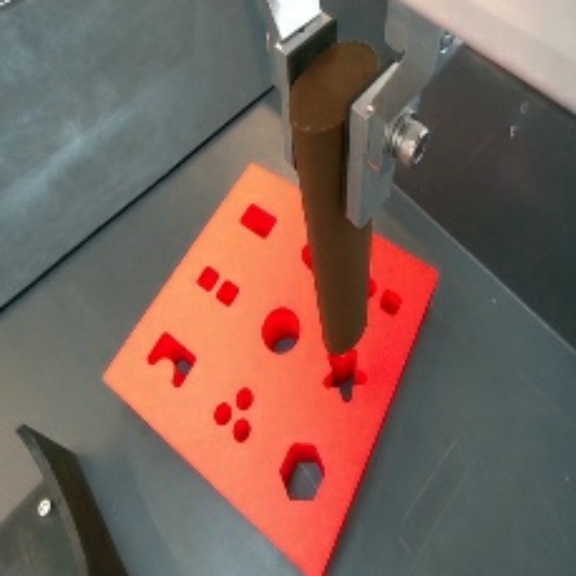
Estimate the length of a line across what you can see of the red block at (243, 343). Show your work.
Actual size ≈ 22.7 cm
Opposite edges: (161, 292), (379, 427)
Apparent size = √((379 − 161)² + (427 − 292)²) = 256 px
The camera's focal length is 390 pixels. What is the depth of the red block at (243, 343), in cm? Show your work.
Distance = focal length × actual size ÷ apparent size = 390 × 22.7 ÷ 256 = 34.6 cm
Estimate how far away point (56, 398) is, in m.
0.40
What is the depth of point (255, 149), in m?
0.53
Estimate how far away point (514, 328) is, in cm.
40.9
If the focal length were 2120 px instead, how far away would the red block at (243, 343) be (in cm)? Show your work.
Distance = focal length × actual size ÷ apparent size = 2120 × 22.7 ÷ 256 = 188.0 cm
